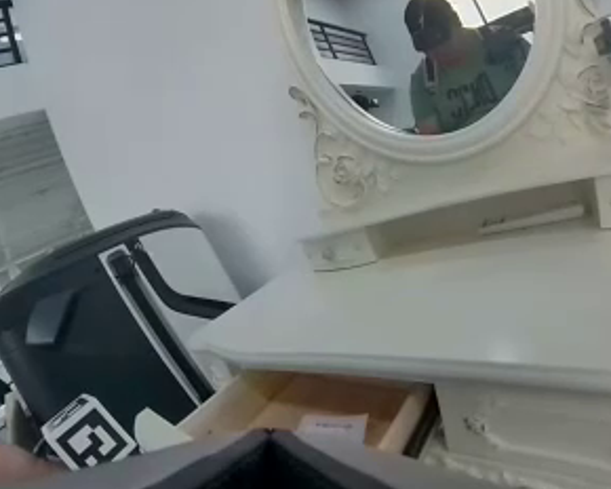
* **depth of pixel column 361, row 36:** 61.7 centimetres
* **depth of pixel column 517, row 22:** 44.3 centimetres
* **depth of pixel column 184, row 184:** 114.6 centimetres
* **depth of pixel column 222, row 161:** 97.4 centimetres
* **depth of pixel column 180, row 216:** 90.5 centimetres
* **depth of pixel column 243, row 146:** 89.7 centimetres
